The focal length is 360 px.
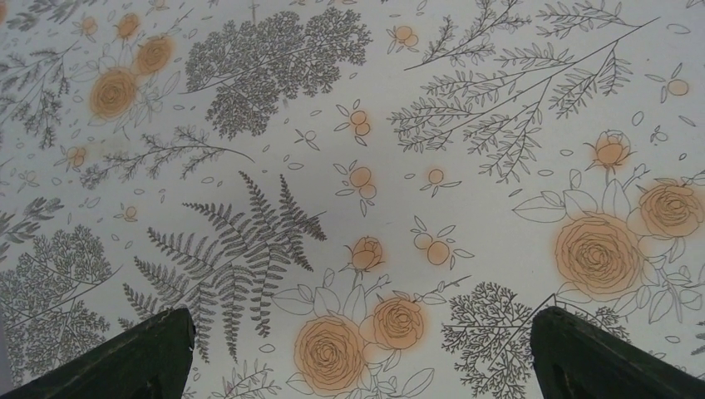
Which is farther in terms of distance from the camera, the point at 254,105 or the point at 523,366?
the point at 254,105

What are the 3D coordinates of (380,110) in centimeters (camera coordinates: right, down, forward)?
(1.6, -5.3, 21.6)

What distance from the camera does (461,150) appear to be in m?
0.201

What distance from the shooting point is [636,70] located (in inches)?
7.50

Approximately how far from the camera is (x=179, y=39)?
25.8 cm

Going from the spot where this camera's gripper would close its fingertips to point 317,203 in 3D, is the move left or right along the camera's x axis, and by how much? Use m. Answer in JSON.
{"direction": "left", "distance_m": 0.023}

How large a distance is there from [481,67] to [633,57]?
0.256 ft

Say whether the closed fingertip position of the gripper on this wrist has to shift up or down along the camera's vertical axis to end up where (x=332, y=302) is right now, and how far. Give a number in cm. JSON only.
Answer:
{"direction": "down", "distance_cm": 2.3}

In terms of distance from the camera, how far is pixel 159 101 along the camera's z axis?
250mm

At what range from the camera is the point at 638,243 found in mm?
174

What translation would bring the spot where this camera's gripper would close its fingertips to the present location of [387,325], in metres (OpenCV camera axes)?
(0.016, 0.033, 0.095)

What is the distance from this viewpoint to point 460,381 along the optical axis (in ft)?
0.584

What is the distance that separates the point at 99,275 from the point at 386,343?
0.621 ft

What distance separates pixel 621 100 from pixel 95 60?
0.352m

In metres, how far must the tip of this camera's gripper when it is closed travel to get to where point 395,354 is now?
0.105

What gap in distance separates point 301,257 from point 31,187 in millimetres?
214

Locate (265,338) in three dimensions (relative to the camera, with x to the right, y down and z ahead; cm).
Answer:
(-5.0, 7.9, 20.2)

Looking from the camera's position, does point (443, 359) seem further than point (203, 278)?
No

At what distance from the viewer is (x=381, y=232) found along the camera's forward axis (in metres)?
0.201

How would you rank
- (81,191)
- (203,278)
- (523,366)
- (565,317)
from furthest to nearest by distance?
1. (81,191)
2. (203,278)
3. (523,366)
4. (565,317)

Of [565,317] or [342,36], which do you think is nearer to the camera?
[565,317]

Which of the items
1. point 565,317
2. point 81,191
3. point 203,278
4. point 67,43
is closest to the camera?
point 565,317

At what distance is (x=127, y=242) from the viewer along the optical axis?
0.763ft

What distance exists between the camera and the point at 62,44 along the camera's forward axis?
0.920 ft

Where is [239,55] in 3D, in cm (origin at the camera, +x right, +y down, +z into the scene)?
(-7.8, -9.8, 24.4)

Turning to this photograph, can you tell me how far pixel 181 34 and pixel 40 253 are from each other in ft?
0.596

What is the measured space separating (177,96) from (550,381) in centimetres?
26.2
